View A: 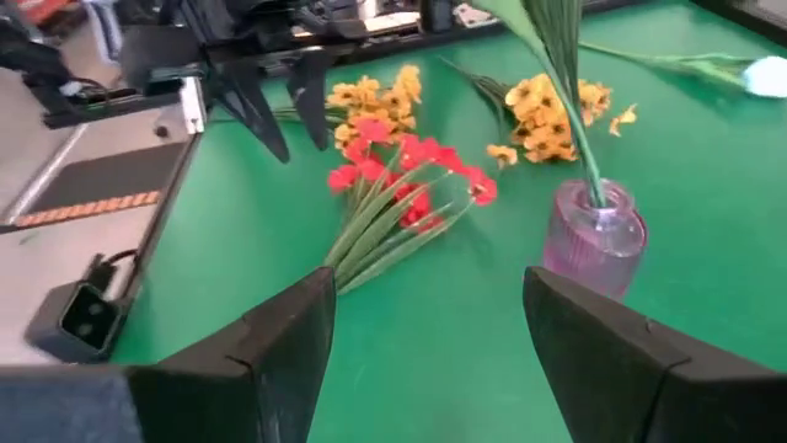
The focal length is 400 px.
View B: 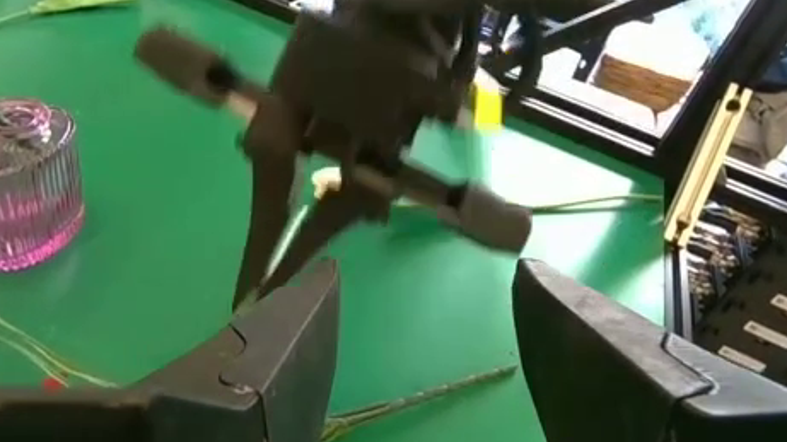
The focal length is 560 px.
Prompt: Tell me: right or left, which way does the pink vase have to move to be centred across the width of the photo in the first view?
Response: Left

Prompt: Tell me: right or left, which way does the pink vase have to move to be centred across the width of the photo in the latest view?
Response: Right

